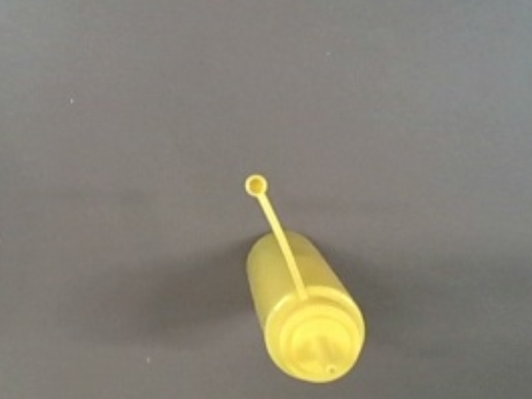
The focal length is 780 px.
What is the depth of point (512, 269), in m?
0.504
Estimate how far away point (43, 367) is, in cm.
51.7
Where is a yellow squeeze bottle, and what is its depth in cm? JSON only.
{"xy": [311, 321], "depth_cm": 36.1}
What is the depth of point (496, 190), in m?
0.499
